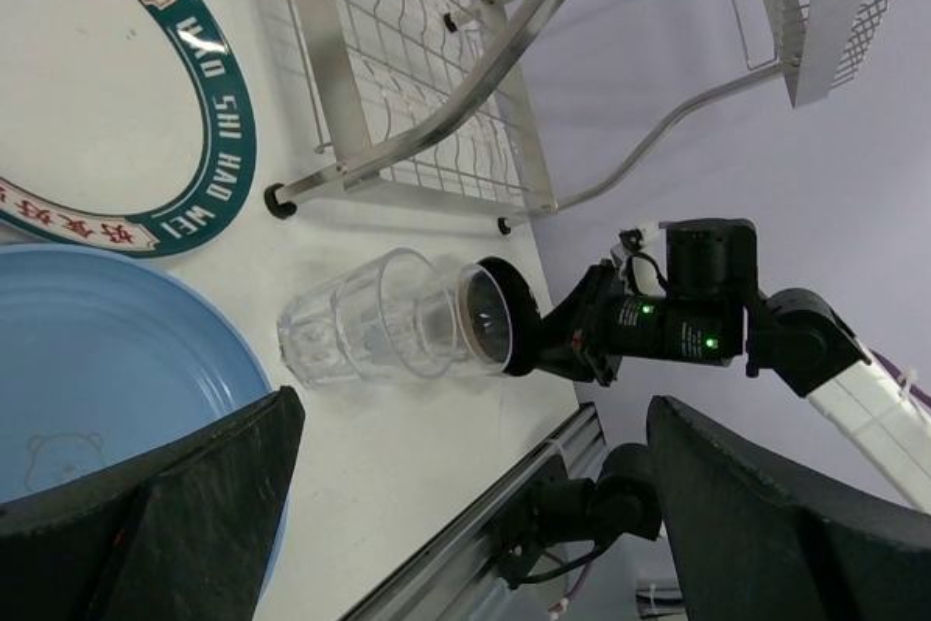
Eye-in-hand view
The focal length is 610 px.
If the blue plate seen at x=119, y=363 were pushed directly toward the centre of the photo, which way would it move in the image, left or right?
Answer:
right
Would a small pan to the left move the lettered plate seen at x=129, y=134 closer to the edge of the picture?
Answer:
no
